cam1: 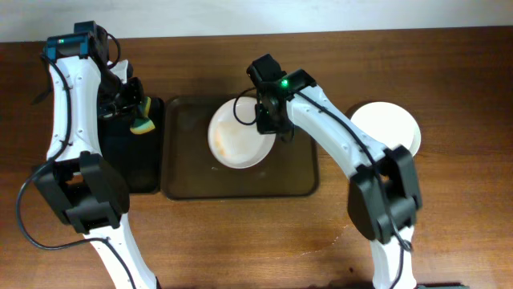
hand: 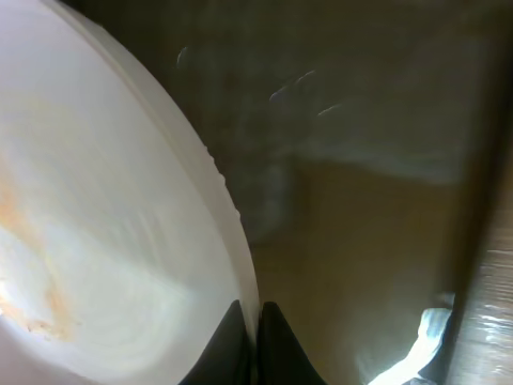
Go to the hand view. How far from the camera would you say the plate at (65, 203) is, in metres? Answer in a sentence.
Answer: Its depth is about 0.117 meters.
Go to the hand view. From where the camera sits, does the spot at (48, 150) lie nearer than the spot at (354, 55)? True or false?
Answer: true
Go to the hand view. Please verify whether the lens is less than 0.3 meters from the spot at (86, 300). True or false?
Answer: true
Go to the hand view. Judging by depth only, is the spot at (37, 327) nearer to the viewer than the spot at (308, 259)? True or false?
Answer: true
